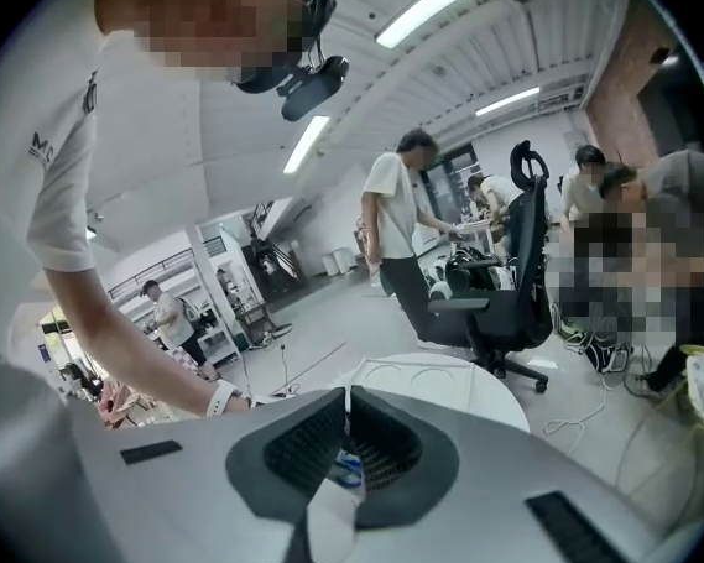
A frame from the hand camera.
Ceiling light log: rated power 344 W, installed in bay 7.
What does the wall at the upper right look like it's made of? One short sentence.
It looks like it's made of brick.
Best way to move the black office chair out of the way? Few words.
Roll it on its casters.
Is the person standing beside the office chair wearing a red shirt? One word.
No
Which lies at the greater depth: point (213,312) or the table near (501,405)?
Point (213,312)
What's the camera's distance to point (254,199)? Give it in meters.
About 3.29 m
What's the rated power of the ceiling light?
344 W
